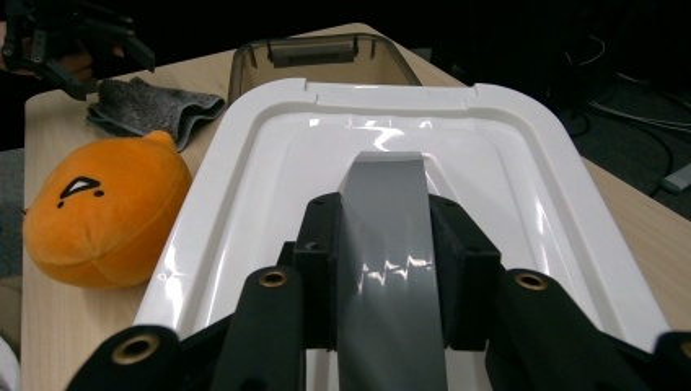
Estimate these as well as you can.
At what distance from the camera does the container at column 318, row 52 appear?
Estimated at 0.389 m.

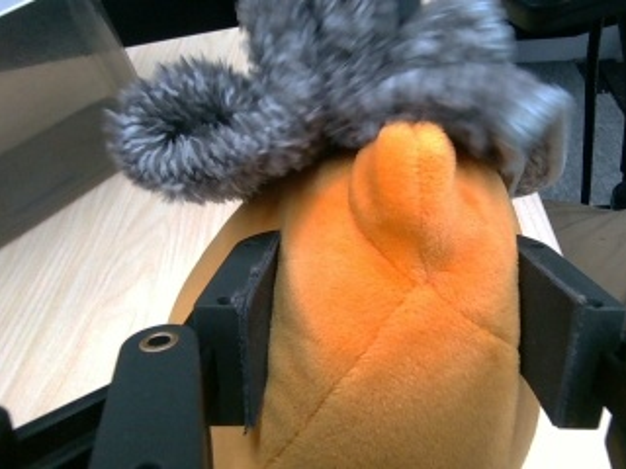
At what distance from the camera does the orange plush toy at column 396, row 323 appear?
Estimated at 0.076 m.

